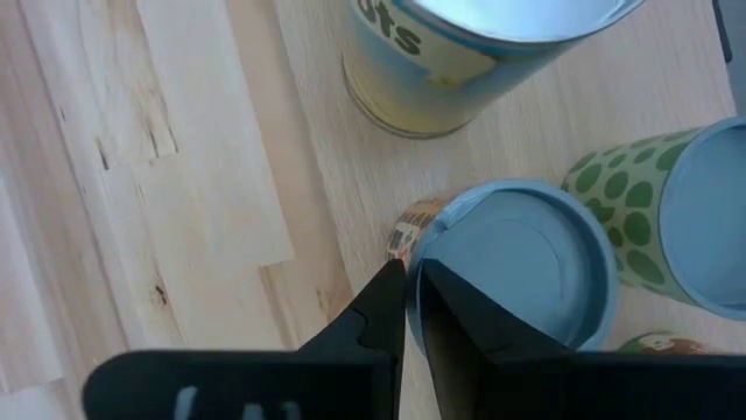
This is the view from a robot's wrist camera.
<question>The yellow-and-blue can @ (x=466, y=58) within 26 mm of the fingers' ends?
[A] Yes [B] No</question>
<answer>[B] No</answer>
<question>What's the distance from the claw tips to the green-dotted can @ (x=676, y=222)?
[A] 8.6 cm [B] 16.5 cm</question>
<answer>[A] 8.6 cm</answer>
